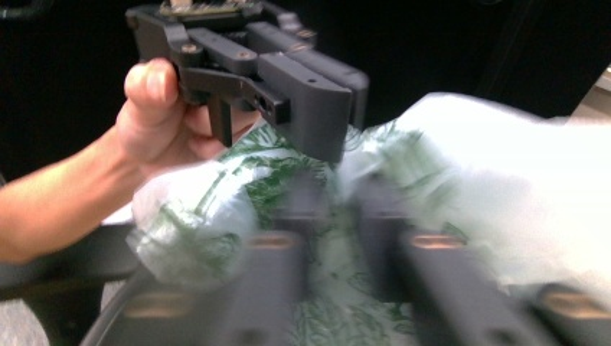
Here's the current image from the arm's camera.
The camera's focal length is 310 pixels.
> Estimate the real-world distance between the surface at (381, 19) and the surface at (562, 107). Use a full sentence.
The straight-line distance between the surface at (381, 19) and the surface at (562, 107) is 77.6 centimeters.
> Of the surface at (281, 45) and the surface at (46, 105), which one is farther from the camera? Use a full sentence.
Ranking the surface at (46, 105) and the surface at (281, 45) by depth, the farther comes out as the surface at (46, 105).
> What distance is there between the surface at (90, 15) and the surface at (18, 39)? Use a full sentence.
The actual distance between the surface at (90, 15) and the surface at (18, 39) is close to 23.3 centimeters.
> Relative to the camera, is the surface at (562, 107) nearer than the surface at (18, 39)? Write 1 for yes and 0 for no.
0
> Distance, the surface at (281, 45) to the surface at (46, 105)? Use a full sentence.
Between the surface at (281, 45) and the surface at (46, 105), the distance is 135.6 centimeters.
